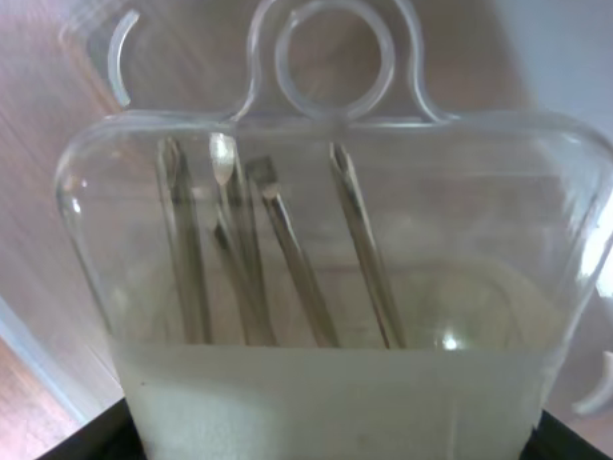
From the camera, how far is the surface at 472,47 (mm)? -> About 172 millimeters from the camera.
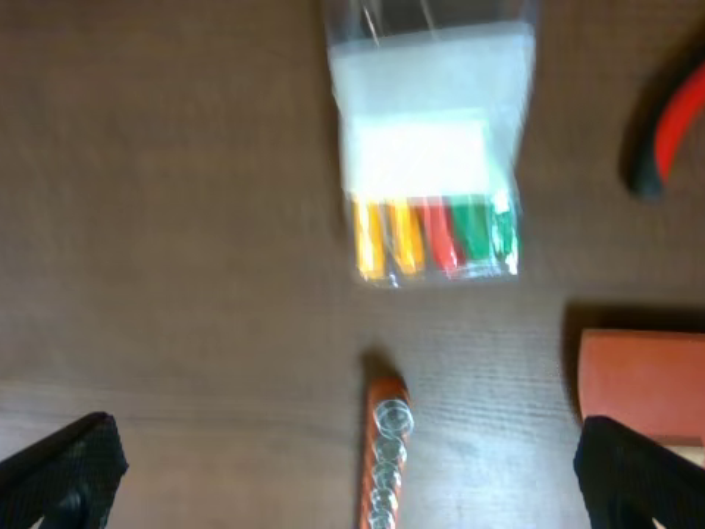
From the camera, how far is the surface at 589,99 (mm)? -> About 190 millimeters from the camera.
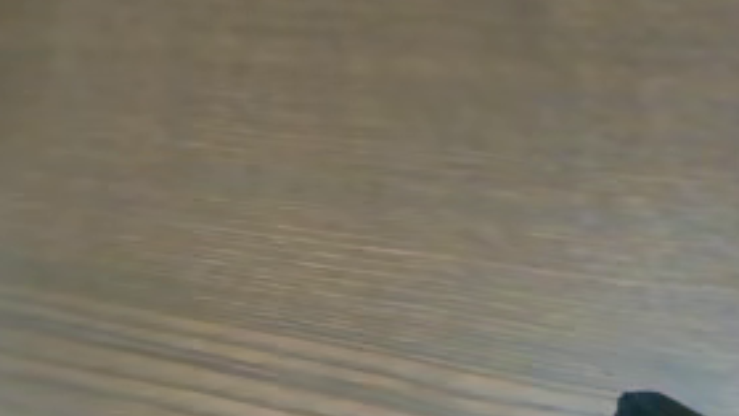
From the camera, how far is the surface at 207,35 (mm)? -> About 334 millimeters from the camera.
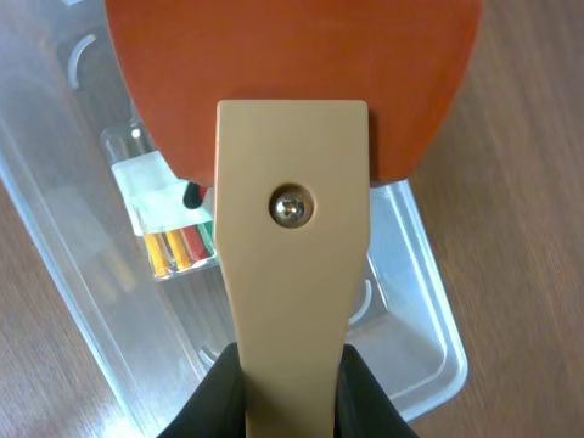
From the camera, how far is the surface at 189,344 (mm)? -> About 310 millimeters from the camera.
